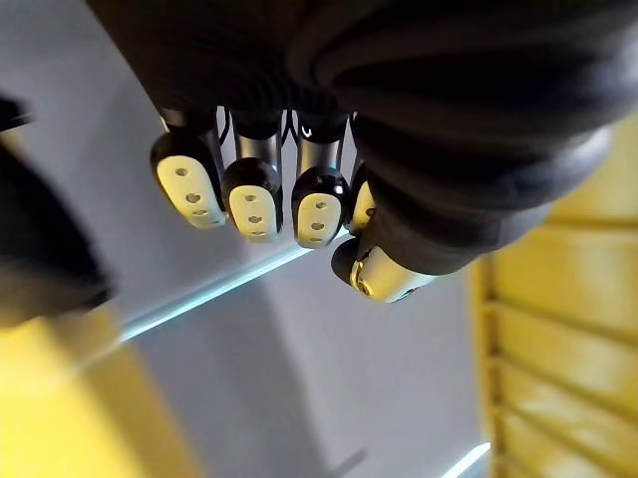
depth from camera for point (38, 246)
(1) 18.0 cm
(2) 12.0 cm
2

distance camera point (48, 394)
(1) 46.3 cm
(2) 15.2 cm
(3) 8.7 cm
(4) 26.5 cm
2

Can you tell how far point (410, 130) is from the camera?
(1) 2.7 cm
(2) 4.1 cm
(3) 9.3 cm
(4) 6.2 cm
4

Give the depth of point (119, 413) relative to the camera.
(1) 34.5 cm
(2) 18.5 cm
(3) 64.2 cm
2

